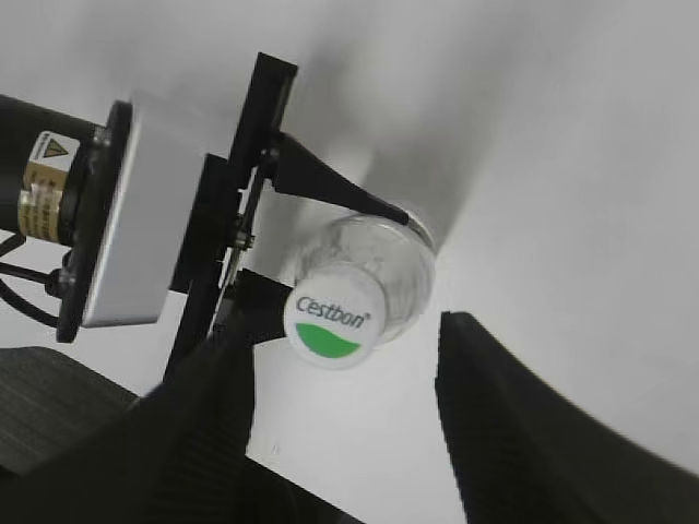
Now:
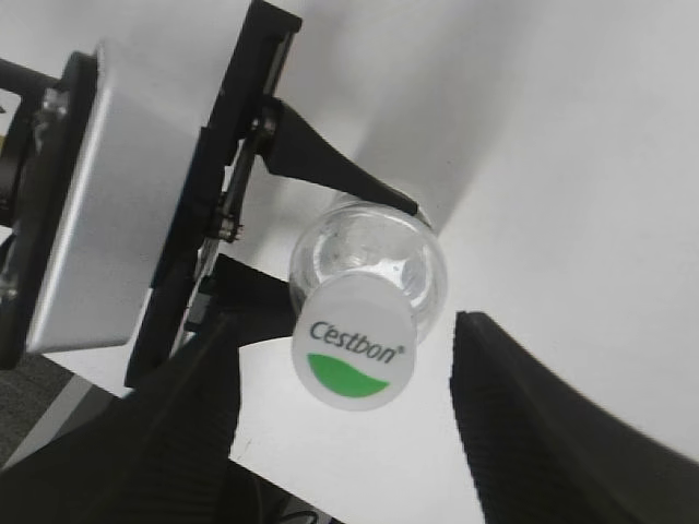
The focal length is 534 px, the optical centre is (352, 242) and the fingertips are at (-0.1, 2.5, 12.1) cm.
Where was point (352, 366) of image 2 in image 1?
[331, 332]
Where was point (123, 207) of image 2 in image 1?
[150, 208]
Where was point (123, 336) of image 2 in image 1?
[155, 314]
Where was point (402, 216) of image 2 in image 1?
[390, 224]
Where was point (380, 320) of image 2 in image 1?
[353, 296]
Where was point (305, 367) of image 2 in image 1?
[293, 333]
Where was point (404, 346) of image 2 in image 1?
[371, 314]
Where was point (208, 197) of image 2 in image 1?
[224, 211]
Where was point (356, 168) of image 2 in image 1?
[353, 186]
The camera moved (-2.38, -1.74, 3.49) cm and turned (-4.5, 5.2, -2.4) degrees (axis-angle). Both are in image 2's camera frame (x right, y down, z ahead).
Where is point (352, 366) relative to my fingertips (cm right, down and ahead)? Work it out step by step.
In image 1: (331, 332)
Lens distortion: small
Corrected for the turn = (331, 332) rotated by (4.5, -5.2, 2.4) degrees = (280, 288)
Disparity in y = 288 - 366 = -78 px
Pixels from centre = 288 - 242 = 46 px
Depth = (focal length * move down - pixels from centre * move ahead) / disparity = (534 * (-1.74) - 46 * 3.49) / (-78) = (-929.16 - 160.54) / (-78) = -1089.7 / (-78) = 14.0 cm
Right of the camera = (x - centre x) * depth / focal length = (352 - 352) * 14.0 / 534 = 0.0 cm
Down from the camera = (y - centre y) * depth / focal length = (366 - 242) * 14.0 / 534 = 3.3 cm
From the fingertips = (right, down, depth) - fingertips = (0.0, 3.3, 14.0) - (-0.1, 2.5, 12.1) = (0.1, 0.8, 1.9) cm
Between the fingers? maybe
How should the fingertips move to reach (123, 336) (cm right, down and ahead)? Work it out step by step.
In image 1: (155, 314)
Lens distortion: small
Corrected for the turn = (155, 314) rotated by (4.5, -5.2, 2.4) degrees = (97, 264)
Disparity in y = 264 - 336 = -72 px
Pixels from centre = 264 - 242 = 22 px
Depth = (focal length * move down - pixels from centre * move ahead) / disparity = (534 * (-1.74) - 22 * 3.49) / (-72) = (-929.16 - 76.78) / (-72) = -1005.94 / (-72) = 14.0 cm
Right of the camera = (x - centre x) * depth / focal length = (123 - 352) * 14.0 / 534 = -6.0 cm
Down from the camera = (y - centre y) * depth / focal length = (336 - 242) * 14.0 / 534 = 2.5 cm
From the fingertips = (right, down, depth) - fingertips = (-6.0, 2.5, 14.0) - (-0.1, 2.5, 12.1) = (-5.9, 0.0, 1.9) cm
Between the fingers? no
